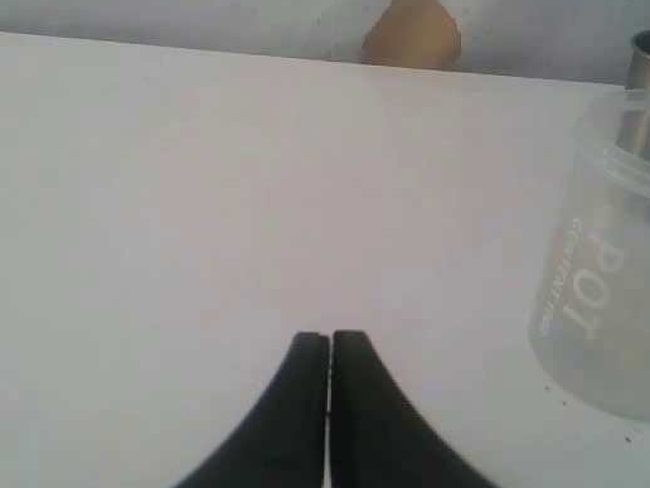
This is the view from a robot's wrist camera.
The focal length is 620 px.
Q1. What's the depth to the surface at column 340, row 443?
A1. 9.9 centimeters

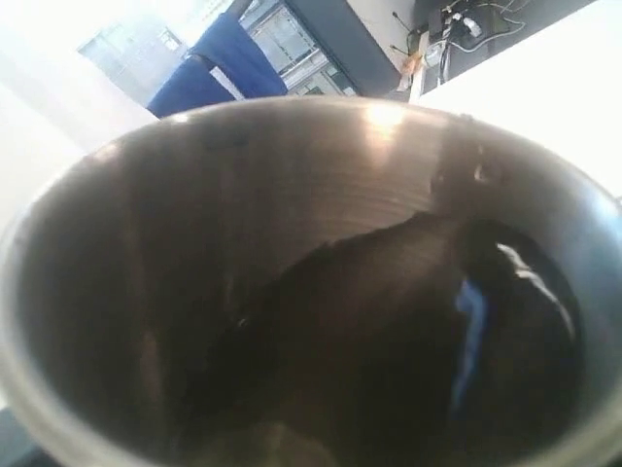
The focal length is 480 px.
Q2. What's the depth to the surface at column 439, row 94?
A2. 52.5 centimeters

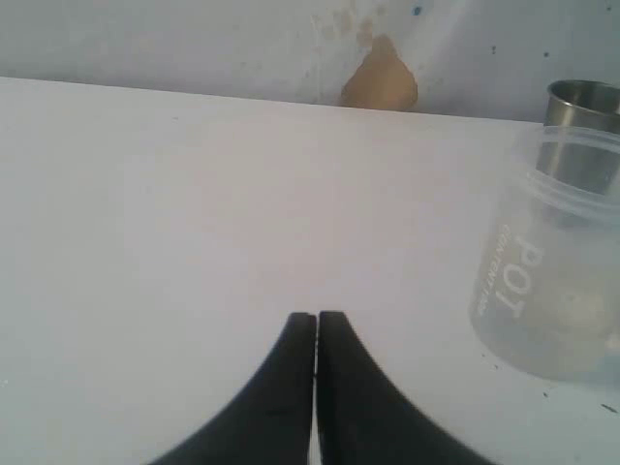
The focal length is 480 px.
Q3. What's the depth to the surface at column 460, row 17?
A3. 65.0 centimeters

